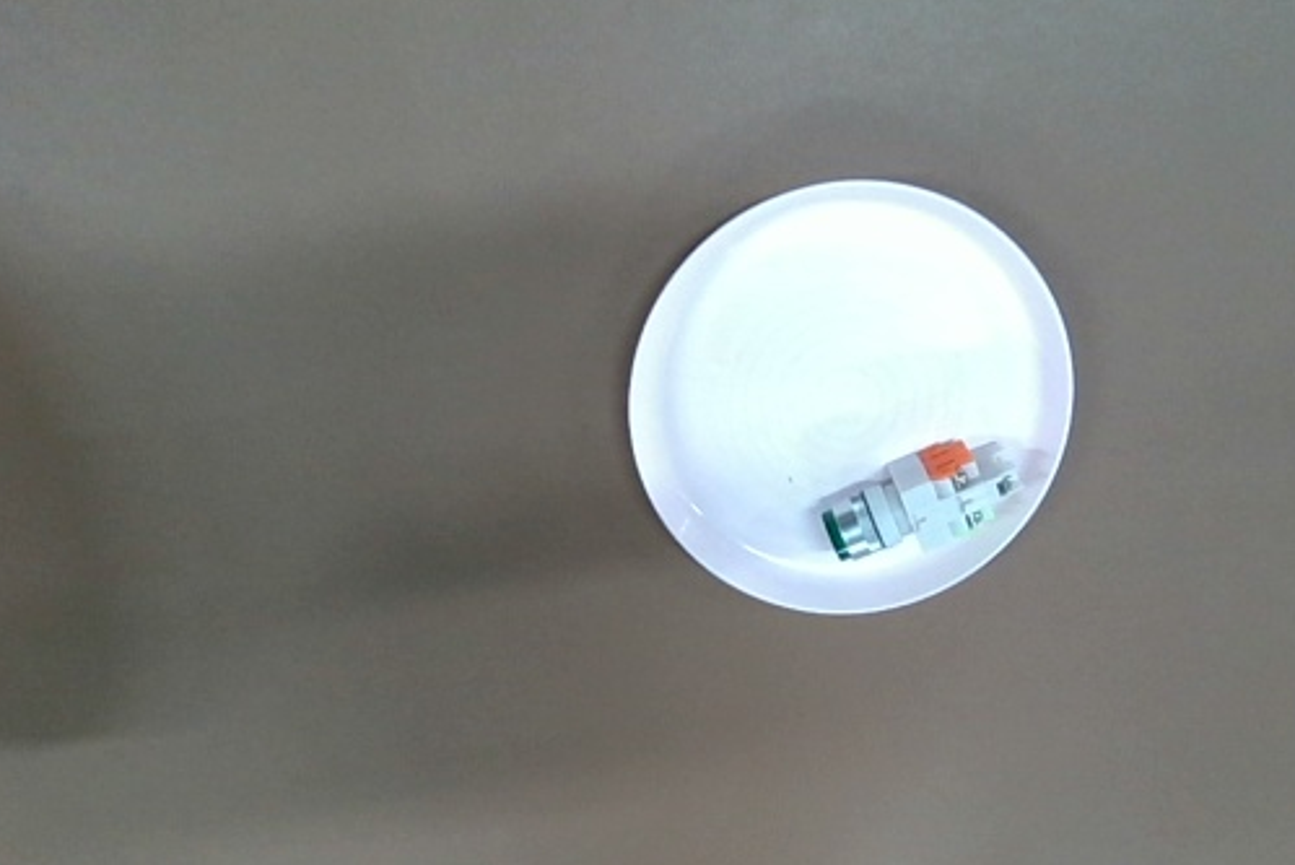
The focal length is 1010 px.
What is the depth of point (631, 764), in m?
0.509
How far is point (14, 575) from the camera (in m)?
0.456
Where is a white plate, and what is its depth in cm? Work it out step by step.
Position in the image: (855, 323)
Edge pixels: (629, 397), (1070, 397)
Apparent span = 1070 - 629 = 441 px
Physical span ~ 18.5 cm
Distance from the camera = focal length * physical span / apparent span = 1010 * 18.5 / 441 = 42.4 cm
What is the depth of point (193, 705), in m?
0.487
